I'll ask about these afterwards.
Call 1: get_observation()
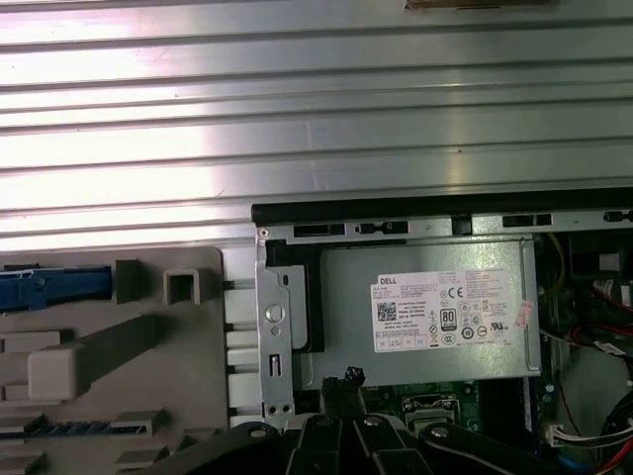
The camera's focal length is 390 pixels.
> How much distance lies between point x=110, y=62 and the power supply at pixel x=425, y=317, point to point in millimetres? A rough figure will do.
372 millimeters
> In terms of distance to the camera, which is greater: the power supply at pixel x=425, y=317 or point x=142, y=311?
point x=142, y=311
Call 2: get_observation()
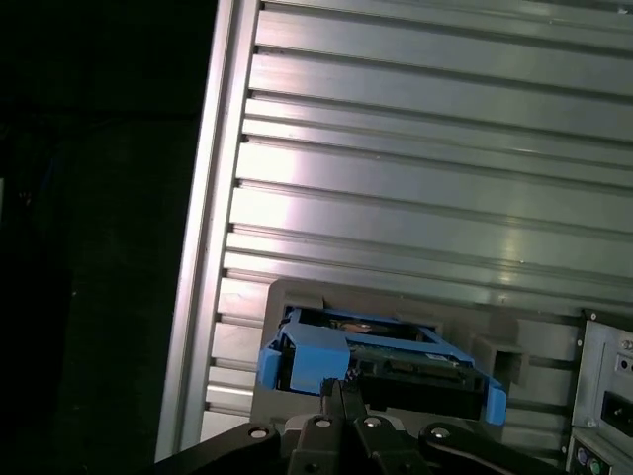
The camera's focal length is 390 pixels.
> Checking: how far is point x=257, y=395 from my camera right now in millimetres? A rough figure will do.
335 millimeters
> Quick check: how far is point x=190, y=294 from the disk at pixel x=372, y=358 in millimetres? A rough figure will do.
205 millimeters
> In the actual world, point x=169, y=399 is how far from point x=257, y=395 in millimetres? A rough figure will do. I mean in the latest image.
80 millimeters
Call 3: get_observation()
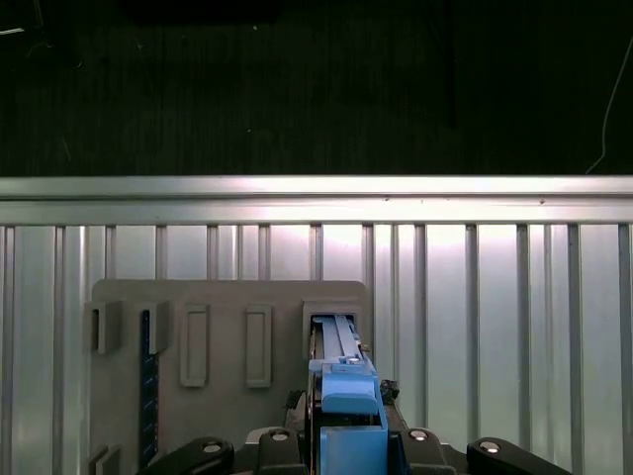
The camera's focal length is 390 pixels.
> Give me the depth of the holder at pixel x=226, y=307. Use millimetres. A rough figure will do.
288 millimeters
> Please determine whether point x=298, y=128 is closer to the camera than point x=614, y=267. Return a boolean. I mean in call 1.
false
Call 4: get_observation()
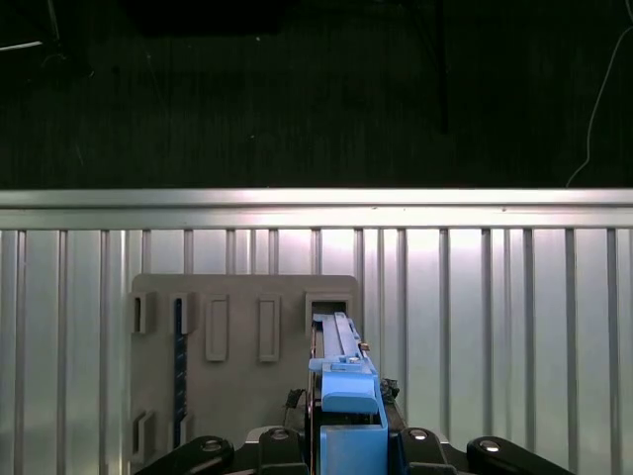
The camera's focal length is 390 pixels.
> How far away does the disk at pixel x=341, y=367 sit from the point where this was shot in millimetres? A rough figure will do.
151 millimeters
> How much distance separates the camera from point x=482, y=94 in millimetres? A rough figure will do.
1174 millimeters
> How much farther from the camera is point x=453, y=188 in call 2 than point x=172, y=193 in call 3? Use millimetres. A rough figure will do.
46 millimeters
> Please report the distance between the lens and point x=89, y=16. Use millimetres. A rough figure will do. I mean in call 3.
1099 millimeters
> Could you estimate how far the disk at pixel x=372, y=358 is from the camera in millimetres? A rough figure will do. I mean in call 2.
193 millimeters
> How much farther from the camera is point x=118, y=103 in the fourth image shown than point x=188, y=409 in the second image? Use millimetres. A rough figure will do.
817 millimeters
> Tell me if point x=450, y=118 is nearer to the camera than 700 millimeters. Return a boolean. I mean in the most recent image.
false
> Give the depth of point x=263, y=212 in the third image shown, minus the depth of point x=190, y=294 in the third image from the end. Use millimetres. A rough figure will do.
-45 millimeters
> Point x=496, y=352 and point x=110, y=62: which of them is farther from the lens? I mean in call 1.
point x=110, y=62
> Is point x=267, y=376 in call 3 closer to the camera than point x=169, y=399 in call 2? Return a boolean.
true
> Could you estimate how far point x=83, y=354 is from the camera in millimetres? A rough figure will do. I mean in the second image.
1158 millimeters
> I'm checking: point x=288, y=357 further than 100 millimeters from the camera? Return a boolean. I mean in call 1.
true
